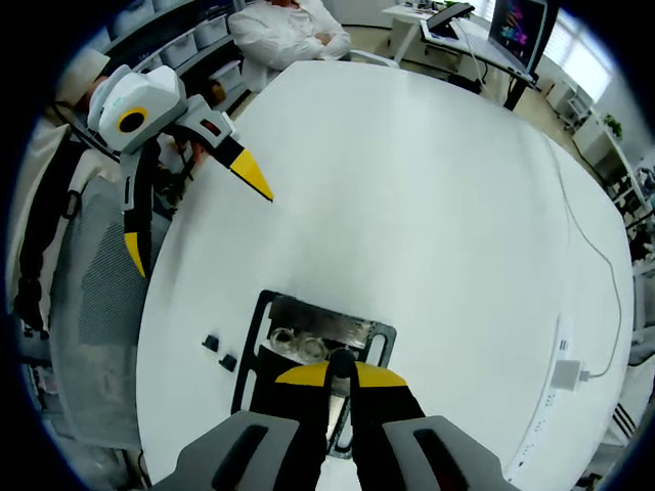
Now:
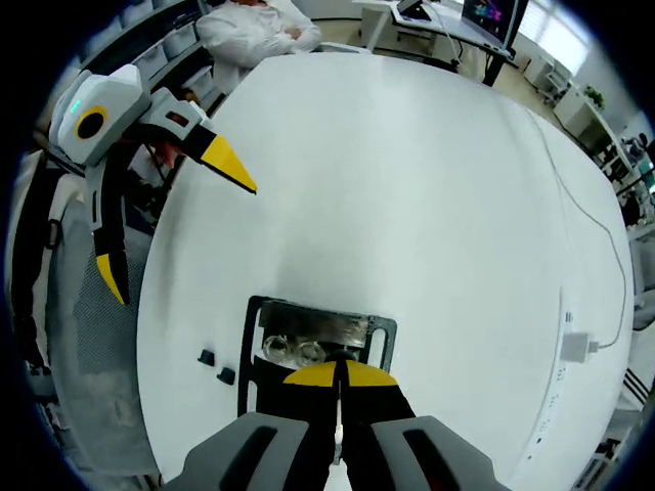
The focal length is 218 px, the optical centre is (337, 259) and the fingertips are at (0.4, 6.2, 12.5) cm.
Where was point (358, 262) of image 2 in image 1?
[366, 269]
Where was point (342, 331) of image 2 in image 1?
[345, 331]
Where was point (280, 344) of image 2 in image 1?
[287, 336]
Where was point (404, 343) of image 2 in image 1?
[402, 347]
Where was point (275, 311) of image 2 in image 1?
[285, 306]
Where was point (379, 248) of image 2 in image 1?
[386, 257]
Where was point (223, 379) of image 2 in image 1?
[224, 365]
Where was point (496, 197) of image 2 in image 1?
[503, 220]
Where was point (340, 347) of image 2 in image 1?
[342, 345]
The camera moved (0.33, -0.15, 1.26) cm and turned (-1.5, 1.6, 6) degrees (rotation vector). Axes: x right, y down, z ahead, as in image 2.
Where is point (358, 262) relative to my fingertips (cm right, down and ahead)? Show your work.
In image 1: (366, 269)
Lens distortion: small
With the camera's turn undone = (366, 269) rotated by (1.5, -1.6, -6) degrees = (360, 261)
Disparity in x = 360 - 358 = 2 px, too small to triangulate
Depth: about 20.0 cm
Right of the camera = (x - centre x) * depth / focal length = (358 - 337) * 20.0 / 218 = 1.9 cm
Down from the camera = (y - centre y) * depth / focal length = (262 - 259) * 20.0 / 218 = 0.3 cm
Offset = (right, down, depth) - fingertips = (1.9, 0.3, 20.0) - (0.4, 6.2, 12.5) = (1.5, -5.9, 7.5) cm
Between the fingers? no
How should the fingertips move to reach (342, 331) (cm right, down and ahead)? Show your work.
In image 1: (345, 331)
Lens distortion: small
With the camera's turn undone = (345, 331) rotated by (1.5, -1.6, -6) degrees = (346, 324)
Disparity in y = 324 - 331 = -7 px, too small to triangulate
Depth: about 14.5 cm
Right of the camera: about 0.4 cm
Down from the camera: about 5.0 cm
Offset = (right, down, depth) - fingertips = (0.4, 5.0, 14.5) - (0.4, 6.2, 12.5) = (0.0, -1.2, 2.0) cm
Between the fingers? no
